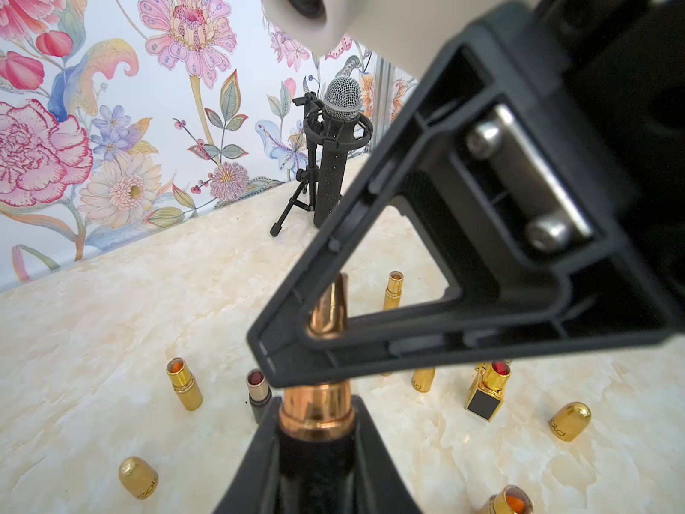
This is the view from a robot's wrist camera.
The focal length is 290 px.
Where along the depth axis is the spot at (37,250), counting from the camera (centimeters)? Approx. 41.5 cm.
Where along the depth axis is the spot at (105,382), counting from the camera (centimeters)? Approx. 29.0 cm.
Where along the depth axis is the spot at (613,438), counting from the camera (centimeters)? Approx. 28.9 cm.
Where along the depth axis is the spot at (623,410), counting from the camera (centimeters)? Approx. 31.1 cm.
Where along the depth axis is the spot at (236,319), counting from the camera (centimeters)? Approx. 36.3 cm.
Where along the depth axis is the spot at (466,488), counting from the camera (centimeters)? Approx. 25.0 cm.
